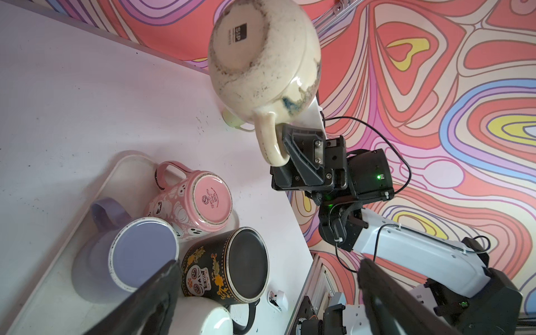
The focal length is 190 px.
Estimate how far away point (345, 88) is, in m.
0.65
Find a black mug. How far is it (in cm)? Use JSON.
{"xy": [226, 267], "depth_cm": 26.0}
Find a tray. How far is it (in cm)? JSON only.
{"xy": [54, 312], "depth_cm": 19.9}
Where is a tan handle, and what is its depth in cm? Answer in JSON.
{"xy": [276, 156], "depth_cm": 16.6}
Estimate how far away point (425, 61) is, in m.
0.55
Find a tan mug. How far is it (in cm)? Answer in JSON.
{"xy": [265, 57], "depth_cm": 13.0}
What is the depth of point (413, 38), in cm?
55.1
